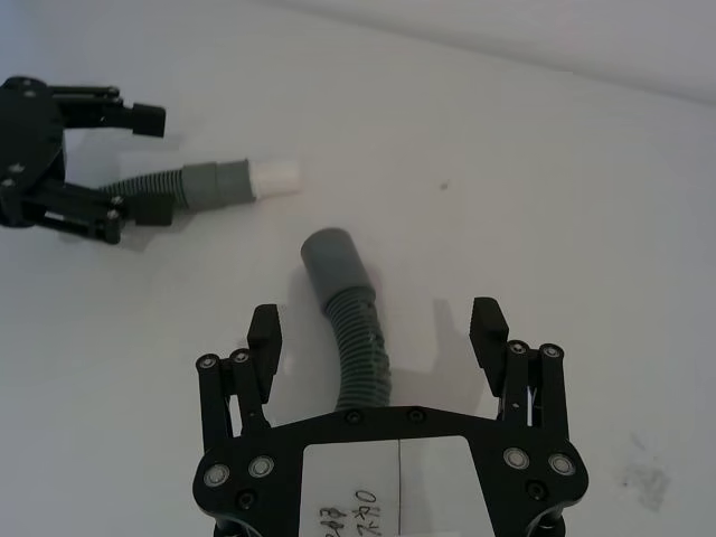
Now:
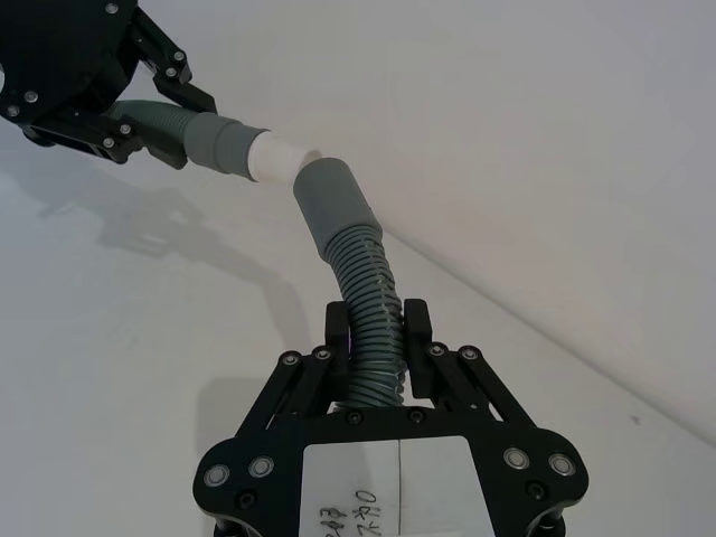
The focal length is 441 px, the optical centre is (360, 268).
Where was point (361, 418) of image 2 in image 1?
on the gripper
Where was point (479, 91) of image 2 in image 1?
out of view
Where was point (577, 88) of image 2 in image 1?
out of view
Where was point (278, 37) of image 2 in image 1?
out of view
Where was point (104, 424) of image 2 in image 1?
[116, 432]
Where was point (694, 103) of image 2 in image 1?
out of view
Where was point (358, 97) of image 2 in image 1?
out of view
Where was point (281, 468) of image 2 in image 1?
on the gripper
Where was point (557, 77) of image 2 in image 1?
out of view
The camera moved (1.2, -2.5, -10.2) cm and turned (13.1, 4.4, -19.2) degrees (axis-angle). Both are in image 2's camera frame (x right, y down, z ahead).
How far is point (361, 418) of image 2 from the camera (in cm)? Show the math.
In image 1: it moves with the camera, so can't triangulate
Depth by eye ≈ 11.7 cm
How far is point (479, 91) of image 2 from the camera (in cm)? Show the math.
In image 1: out of view, so can't triangulate
Depth by eye ≈ 36.3 cm
